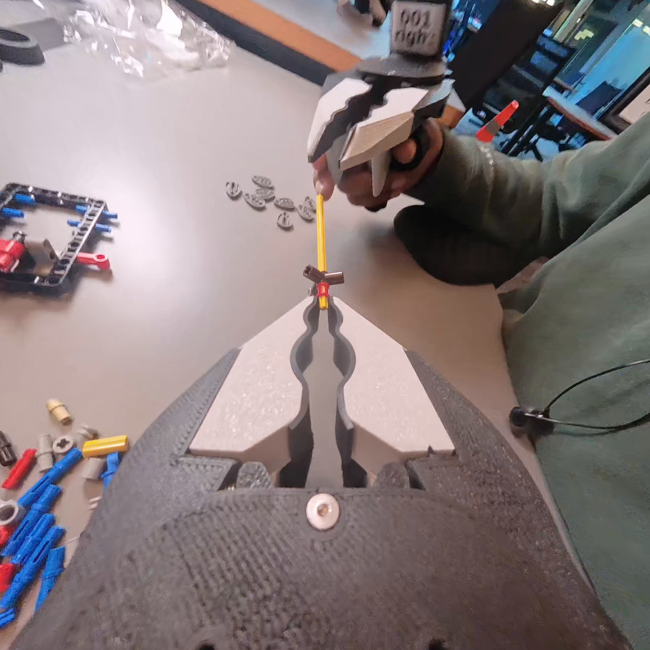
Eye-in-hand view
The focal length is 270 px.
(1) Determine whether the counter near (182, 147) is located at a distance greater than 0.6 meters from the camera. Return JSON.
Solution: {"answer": false}
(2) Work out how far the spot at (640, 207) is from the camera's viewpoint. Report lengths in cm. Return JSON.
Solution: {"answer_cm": 23.2}
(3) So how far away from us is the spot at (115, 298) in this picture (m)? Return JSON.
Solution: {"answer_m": 0.176}
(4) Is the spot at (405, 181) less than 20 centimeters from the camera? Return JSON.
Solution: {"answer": false}
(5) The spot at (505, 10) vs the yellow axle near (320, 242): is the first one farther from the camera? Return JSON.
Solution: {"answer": true}
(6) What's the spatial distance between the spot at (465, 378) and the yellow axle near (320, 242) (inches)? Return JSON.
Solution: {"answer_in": 7.1}
